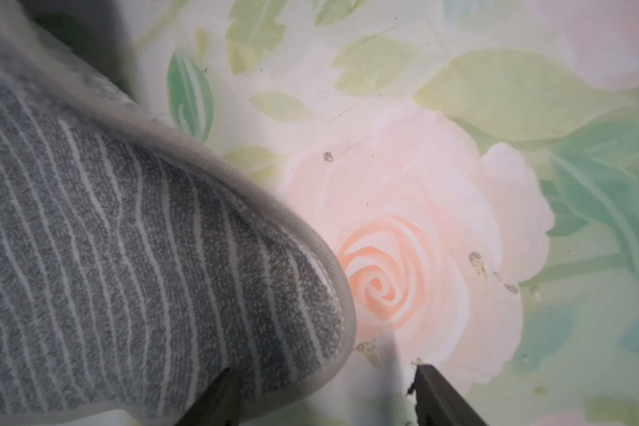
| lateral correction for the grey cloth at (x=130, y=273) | left |
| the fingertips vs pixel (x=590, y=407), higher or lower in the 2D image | higher |
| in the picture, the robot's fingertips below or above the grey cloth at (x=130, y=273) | below |
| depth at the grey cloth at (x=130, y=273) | 11.1 centimeters |
